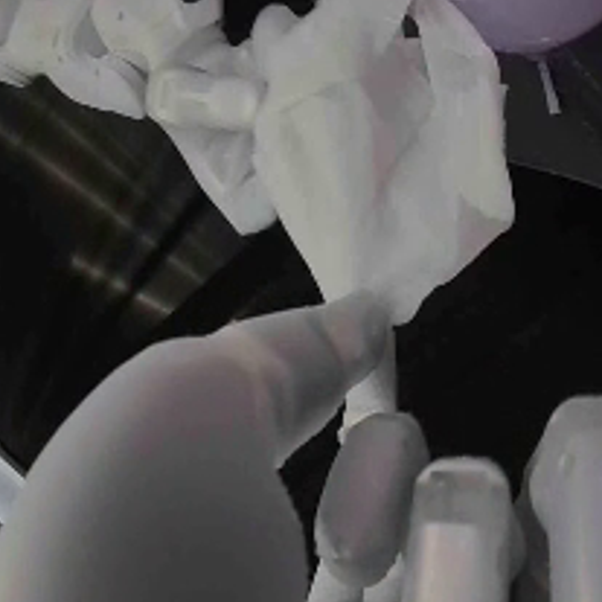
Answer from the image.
the spot at x=71, y=396 depth from viewpoint ... 132 centimeters.
3D distance between the spot at x=431, y=332 and the spot at x=533, y=88 ... 51 centimeters.
the spot at x=533, y=88 z distance from camera ... 33 centimeters.
3D dist the spot at x=18, y=440 to the spot at x=82, y=245 ... 73 centimeters.
relative depth the spot at x=53, y=376 wrt the spot at x=431, y=332 ... 50 centimeters.
est. distance the spot at x=71, y=396 to the spot at x=245, y=263 ... 77 centimeters.
